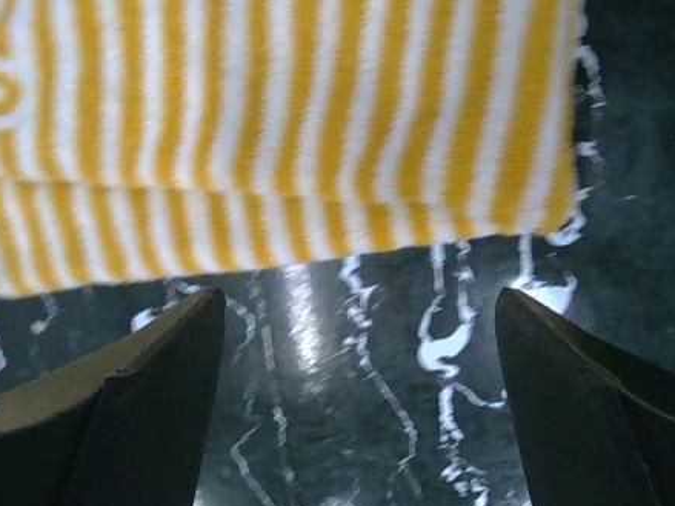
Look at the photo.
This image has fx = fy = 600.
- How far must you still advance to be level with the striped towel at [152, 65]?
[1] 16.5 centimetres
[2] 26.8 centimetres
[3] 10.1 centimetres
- 3
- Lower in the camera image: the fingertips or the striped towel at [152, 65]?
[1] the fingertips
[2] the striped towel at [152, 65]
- 1
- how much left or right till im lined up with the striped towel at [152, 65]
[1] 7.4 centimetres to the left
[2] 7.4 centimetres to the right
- 1
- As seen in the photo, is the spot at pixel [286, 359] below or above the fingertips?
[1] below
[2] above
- 1
